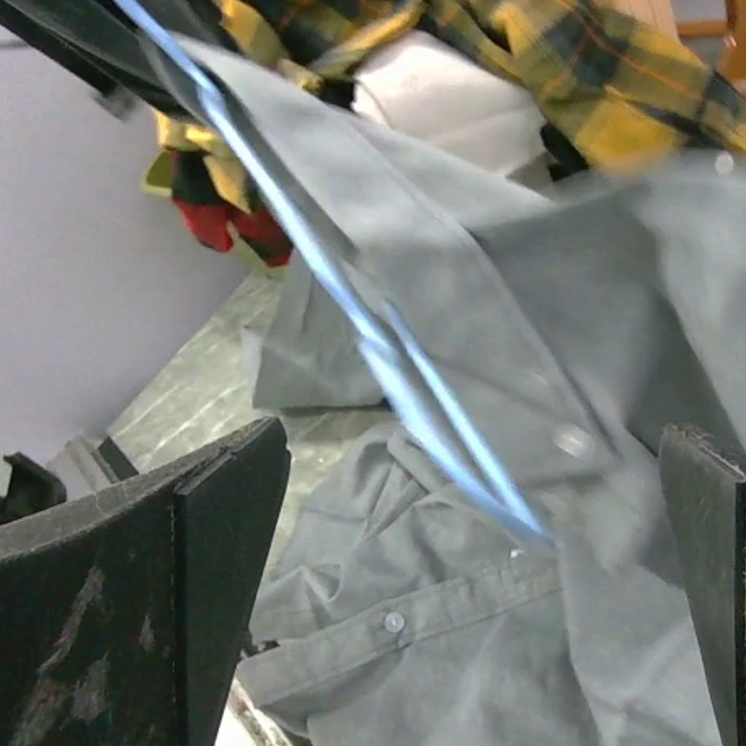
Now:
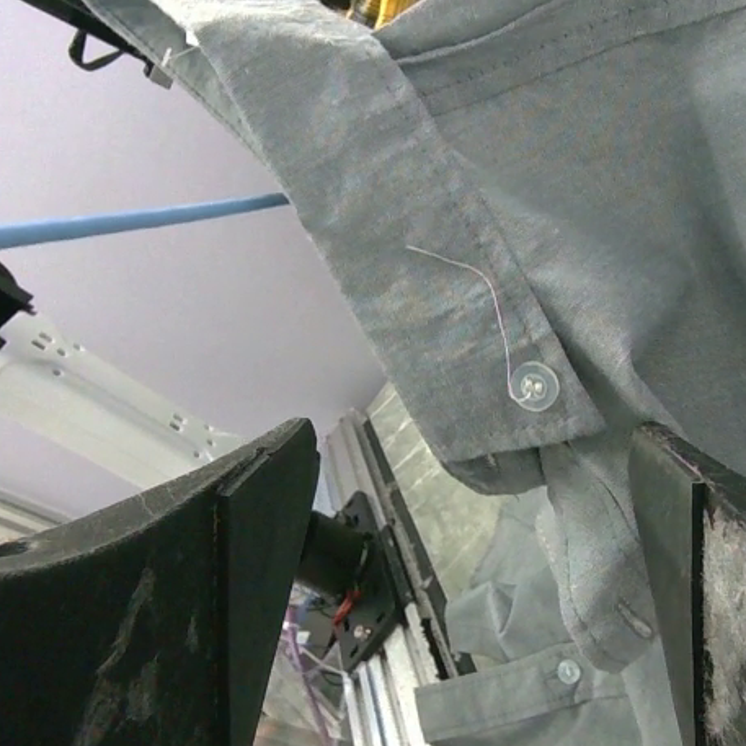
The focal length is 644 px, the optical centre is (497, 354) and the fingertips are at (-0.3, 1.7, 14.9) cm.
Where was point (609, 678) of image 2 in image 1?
[433, 619]
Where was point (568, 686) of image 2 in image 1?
[394, 634]
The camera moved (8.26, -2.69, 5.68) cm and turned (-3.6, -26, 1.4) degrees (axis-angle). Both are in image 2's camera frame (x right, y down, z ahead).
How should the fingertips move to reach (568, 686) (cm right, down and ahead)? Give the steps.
Same point in image 1: (394, 634)
Lens distortion: small
With the camera's turn undone = (394, 634) rotated by (3.6, 26, -1.4) degrees = (698, 594)
Parallax in x = 698 - 568 = 130 px
Pixels from centre = 698 - 497 = 201 px
Depth = (focal length × move right - pixels from centre × move ahead) / parallax = (644 × 8.26 - 201 × 5.68) / 130 = (5319.44 - 1141.68) / 130 = 4177.76 / 130 = 32.1 cm
Right of the camera ≈ 3.6 cm
Down from the camera ≈ 16.7 cm
Offset = (right, down, depth) - fingertips = (3.6, 16.7, 32.1) - (-0.3, 1.7, 14.9) = (3.9, 15.0, 17.2) cm
Is that point where the fingertips would close? no
